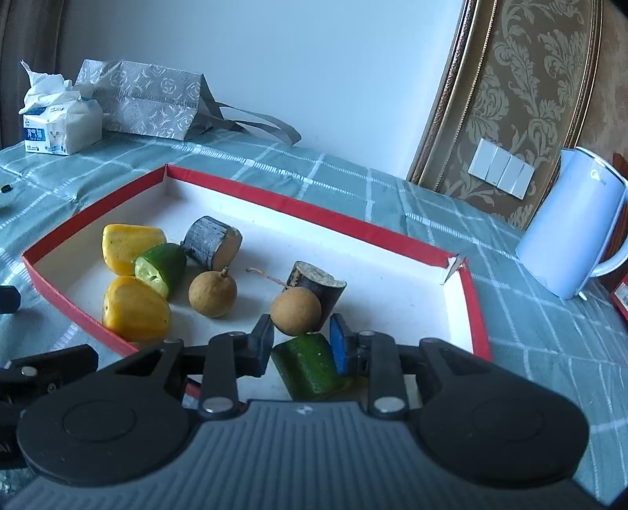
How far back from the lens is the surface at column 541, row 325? around 262 millimetres
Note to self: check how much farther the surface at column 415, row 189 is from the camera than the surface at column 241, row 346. around 435 millimetres
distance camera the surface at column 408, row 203 around 445 millimetres
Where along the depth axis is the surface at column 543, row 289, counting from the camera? around 338 millimetres
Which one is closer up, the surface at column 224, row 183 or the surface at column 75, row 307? the surface at column 75, row 307
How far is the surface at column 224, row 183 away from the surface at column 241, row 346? around 216 millimetres
